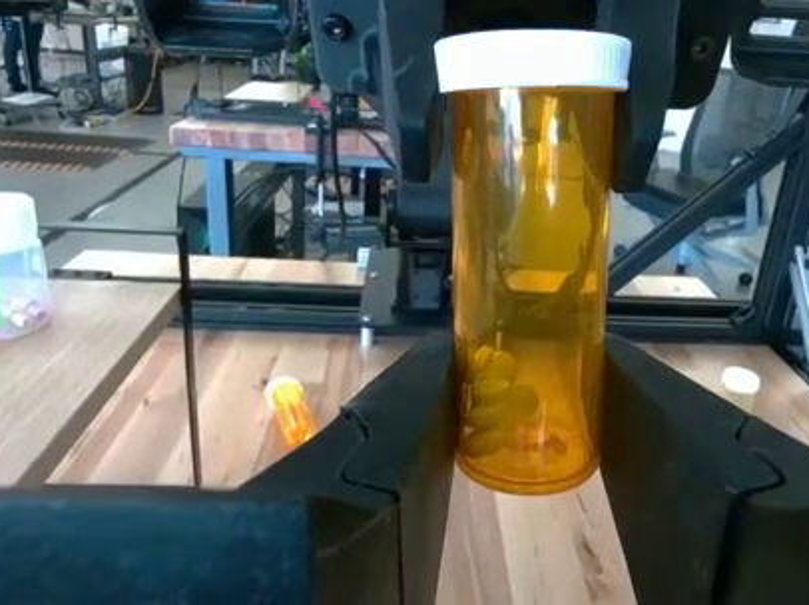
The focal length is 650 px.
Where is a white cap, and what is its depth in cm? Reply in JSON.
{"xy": [499, 58], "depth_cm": 8.7}
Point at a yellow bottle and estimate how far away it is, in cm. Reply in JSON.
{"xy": [531, 80], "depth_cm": 8.7}
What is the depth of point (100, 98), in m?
5.05
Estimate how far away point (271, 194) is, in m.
2.31
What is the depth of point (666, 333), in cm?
67.0
